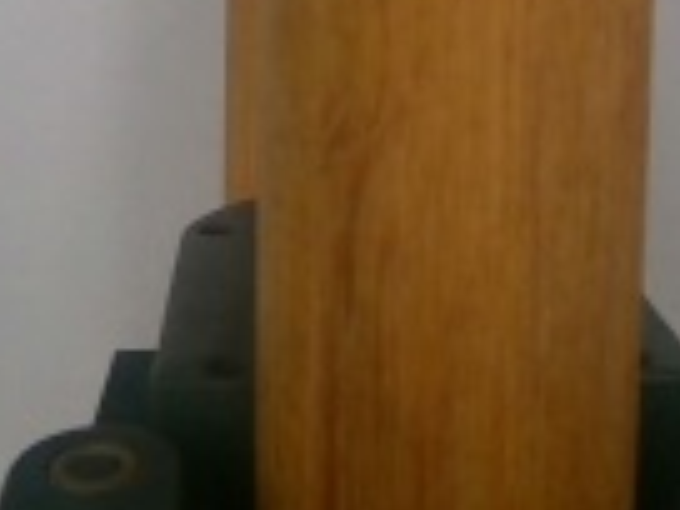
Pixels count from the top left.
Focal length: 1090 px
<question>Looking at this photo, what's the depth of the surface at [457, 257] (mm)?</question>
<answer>67 mm</answer>
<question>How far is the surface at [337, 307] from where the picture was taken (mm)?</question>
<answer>68 mm</answer>
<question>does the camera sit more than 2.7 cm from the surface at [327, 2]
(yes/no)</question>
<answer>yes</answer>
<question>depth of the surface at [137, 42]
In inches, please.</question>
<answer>8.1 in</answer>
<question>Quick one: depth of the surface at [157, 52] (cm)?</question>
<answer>20.6 cm</answer>
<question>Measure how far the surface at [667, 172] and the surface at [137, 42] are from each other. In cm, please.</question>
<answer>10.4 cm</answer>
